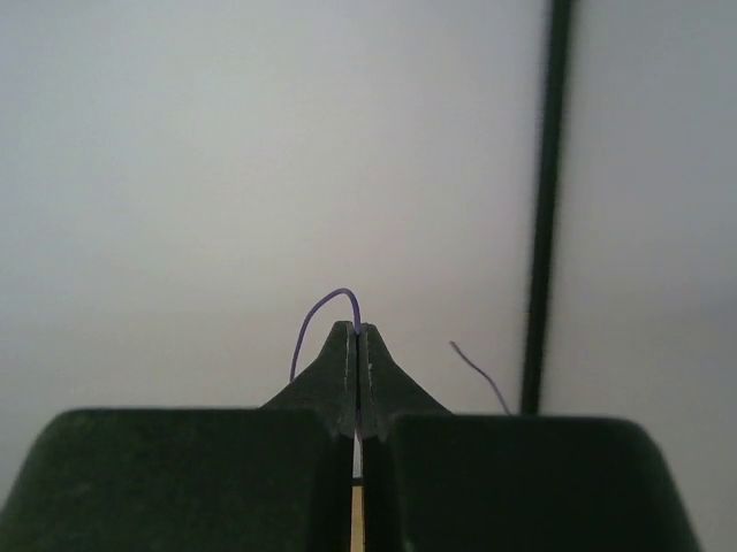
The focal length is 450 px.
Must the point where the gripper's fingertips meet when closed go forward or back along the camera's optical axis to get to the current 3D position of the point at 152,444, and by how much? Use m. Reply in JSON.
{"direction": "back", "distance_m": 0.117}

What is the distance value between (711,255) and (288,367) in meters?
0.649

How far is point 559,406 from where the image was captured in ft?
2.449

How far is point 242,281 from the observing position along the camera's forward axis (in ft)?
2.458

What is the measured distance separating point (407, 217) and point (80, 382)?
66.2 cm

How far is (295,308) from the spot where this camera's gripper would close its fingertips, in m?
0.631

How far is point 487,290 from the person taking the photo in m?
0.761

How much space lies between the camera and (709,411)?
52.7cm

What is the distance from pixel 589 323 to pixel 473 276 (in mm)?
191

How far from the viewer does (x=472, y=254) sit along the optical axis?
735mm

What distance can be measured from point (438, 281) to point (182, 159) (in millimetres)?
442

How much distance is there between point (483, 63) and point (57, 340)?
2.730 ft

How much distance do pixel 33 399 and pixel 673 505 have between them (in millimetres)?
1046

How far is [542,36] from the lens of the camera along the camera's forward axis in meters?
0.614

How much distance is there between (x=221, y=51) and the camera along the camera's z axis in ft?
2.034

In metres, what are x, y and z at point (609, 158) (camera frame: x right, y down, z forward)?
(0.334, -0.148, 0.577)

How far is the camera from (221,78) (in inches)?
24.90

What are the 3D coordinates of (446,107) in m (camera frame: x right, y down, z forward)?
(0.131, -0.237, 0.647)

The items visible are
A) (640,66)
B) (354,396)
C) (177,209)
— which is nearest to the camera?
(354,396)

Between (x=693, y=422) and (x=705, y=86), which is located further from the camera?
(x=693, y=422)

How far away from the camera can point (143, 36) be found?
0.613 meters

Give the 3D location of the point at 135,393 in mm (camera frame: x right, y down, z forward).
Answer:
(-409, 230, 838)

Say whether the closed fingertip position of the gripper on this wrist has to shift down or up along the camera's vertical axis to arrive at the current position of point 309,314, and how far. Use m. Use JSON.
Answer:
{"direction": "down", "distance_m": 0.056}

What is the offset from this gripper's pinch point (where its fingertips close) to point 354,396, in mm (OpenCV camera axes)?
(5, 6, -61)

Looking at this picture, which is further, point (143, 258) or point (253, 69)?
point (143, 258)

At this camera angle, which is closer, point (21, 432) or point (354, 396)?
point (354, 396)

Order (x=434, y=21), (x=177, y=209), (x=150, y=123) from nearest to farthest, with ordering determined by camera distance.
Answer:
1. (x=434, y=21)
2. (x=150, y=123)
3. (x=177, y=209)
